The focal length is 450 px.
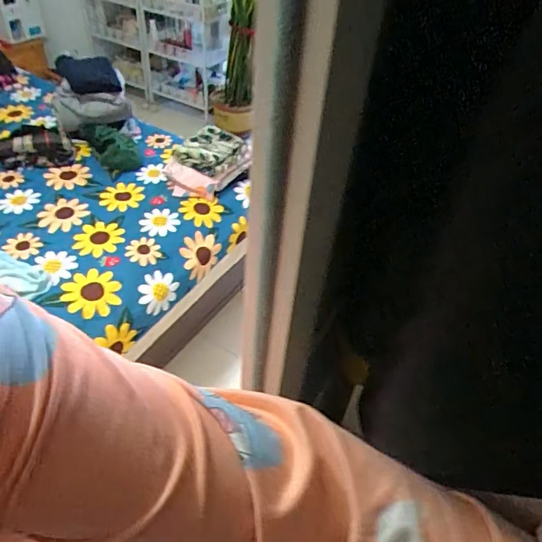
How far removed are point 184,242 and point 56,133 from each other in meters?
0.88

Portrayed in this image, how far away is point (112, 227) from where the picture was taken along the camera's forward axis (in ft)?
4.89

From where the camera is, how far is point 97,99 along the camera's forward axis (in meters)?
1.89

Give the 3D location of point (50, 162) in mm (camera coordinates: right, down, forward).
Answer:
(-868, -426, 1786)

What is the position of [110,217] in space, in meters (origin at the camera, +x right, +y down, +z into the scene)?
(-0.563, -0.188, 1.585)

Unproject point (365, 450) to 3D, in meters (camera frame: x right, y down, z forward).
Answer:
(0.047, 0.090, 0.226)

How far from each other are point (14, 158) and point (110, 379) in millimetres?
1897

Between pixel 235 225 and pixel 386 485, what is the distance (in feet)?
4.76

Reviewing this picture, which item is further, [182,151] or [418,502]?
[182,151]

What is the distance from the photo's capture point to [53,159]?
1824 millimetres

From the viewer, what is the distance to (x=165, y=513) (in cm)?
19.0

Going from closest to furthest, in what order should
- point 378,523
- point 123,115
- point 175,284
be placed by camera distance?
point 378,523
point 175,284
point 123,115

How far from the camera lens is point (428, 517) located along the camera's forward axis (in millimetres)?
215

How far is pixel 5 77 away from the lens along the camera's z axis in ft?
7.53

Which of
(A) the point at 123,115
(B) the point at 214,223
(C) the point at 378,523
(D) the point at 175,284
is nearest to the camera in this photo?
(C) the point at 378,523

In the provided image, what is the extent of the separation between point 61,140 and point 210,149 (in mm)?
672

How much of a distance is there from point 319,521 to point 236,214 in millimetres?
1482

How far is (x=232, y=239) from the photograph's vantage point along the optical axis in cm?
163.6

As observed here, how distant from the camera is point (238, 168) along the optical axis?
168.1 centimetres

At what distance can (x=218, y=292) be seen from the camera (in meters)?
1.71

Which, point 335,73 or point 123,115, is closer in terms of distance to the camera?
point 335,73

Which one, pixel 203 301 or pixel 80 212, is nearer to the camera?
pixel 80 212

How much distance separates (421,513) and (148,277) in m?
1.24
